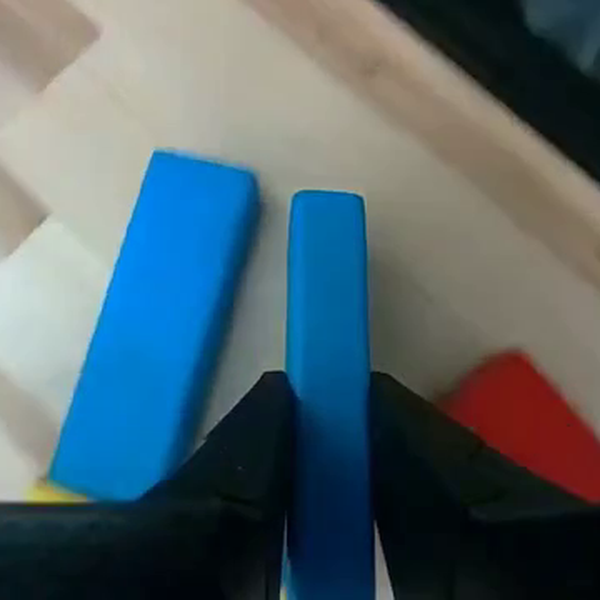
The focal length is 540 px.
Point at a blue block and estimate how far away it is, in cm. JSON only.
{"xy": [160, 327], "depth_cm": 11.1}
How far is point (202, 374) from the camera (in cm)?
11.1
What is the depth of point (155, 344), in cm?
11.0
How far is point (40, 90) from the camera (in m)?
0.134
